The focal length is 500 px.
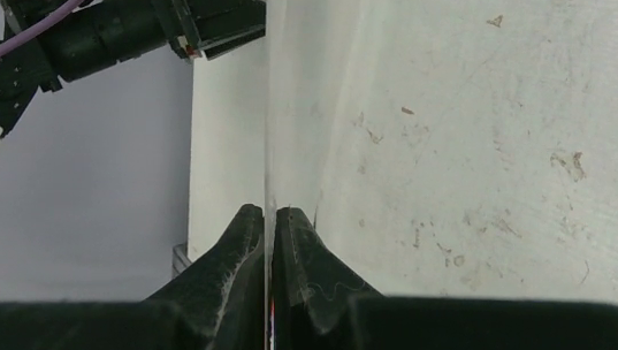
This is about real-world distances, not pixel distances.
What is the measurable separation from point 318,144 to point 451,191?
150mm

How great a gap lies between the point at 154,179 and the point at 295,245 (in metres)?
0.683

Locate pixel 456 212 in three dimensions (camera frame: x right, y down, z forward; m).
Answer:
(0.101, 0.025, 0.351)

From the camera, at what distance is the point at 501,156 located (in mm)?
318

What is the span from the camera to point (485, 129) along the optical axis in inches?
12.75

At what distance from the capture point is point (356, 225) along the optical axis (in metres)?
0.441

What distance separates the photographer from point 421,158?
14.57 inches

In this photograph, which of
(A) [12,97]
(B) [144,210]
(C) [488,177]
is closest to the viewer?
(C) [488,177]

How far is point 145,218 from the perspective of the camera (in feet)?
2.510

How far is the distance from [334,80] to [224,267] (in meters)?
0.359

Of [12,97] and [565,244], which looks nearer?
[565,244]

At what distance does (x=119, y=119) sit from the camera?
68.3 cm

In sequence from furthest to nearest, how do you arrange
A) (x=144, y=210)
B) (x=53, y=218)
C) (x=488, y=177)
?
(x=144, y=210), (x=53, y=218), (x=488, y=177)

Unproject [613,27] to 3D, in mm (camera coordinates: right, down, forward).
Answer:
(153, -75, 255)

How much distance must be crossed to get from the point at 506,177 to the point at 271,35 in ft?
0.929

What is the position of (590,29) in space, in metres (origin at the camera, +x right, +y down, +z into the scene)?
(0.147, -0.076, 0.264)

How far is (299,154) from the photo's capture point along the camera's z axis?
0.485 meters

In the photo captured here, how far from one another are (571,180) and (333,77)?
21.6 centimetres

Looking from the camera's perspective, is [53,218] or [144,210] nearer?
[53,218]

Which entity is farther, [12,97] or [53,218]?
[53,218]

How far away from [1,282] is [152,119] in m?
0.305

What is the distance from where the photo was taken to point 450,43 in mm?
336

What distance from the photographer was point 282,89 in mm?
494
